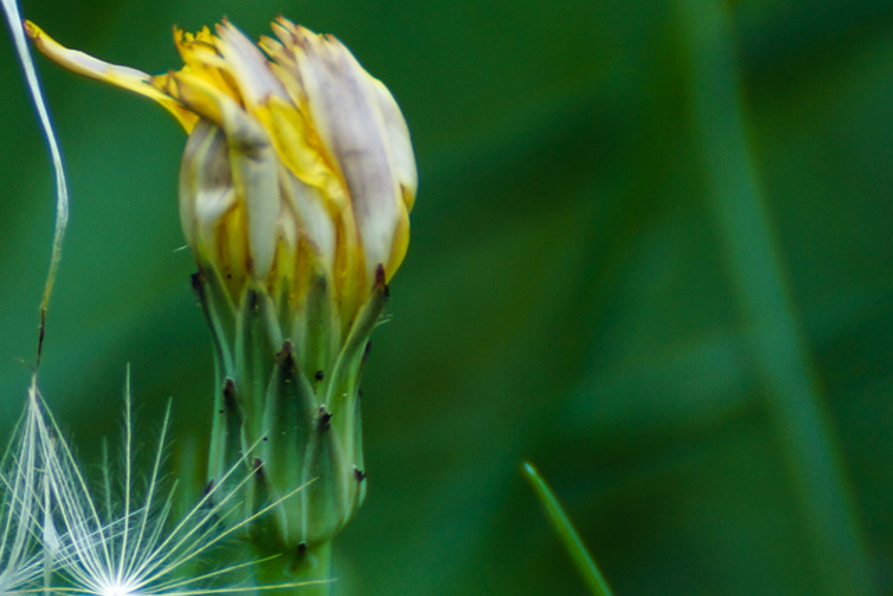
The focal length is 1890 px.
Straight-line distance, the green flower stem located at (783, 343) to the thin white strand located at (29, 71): 2.3 in.
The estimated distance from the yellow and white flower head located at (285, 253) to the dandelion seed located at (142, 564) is 0.7 in.
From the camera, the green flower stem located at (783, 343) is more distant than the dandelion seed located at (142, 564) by 1.4 in.
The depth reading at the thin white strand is 2.3 in.
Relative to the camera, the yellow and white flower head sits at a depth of 2.4 in.
